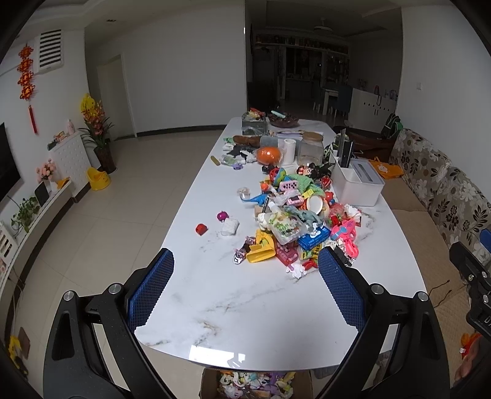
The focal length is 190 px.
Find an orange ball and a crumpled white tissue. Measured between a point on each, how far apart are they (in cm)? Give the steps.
Orange ball: pixel (268, 155), depth ≈ 77.5 cm
Crumpled white tissue: pixel (230, 228), depth ≈ 52.5 cm
Offset across the image ≈ 29.9 cm
Depth offset = 77.5 − 52.5 = 25.0 cm
Straight-line distance = √(offset across the image² + depth offset²) = √(29.9² + 25.0²) = 39.0 cm
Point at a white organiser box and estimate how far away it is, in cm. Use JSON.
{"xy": [357, 184], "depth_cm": 54.4}
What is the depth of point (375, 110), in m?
2.710
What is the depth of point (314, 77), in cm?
519.0
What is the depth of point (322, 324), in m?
0.318
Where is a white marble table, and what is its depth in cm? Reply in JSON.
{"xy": [233, 301], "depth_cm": 37.6}
